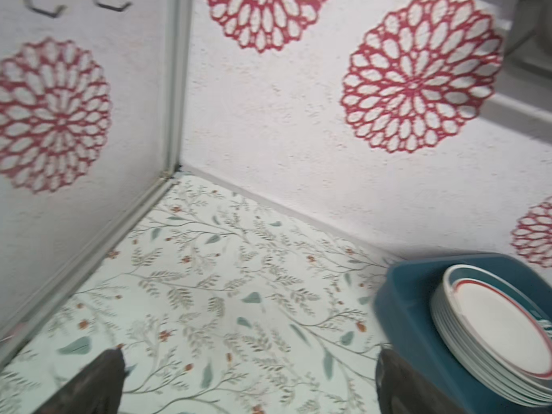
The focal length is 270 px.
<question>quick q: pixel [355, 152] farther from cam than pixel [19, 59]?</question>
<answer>Yep.</answer>
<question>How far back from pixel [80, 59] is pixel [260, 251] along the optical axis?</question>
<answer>Approx. 174 mm.</answer>
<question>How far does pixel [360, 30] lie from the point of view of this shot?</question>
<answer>Approx. 412 mm.</answer>
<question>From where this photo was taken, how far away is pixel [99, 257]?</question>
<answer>Approx. 369 mm.</answer>
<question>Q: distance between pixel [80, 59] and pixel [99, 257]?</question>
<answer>Approx. 246 mm.</answer>
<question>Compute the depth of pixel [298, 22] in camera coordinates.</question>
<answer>Approx. 420 mm.</answer>
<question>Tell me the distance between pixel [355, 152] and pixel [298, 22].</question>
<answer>Approx. 223 mm.</answer>
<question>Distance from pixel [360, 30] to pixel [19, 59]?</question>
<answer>Approx. 422 mm.</answer>
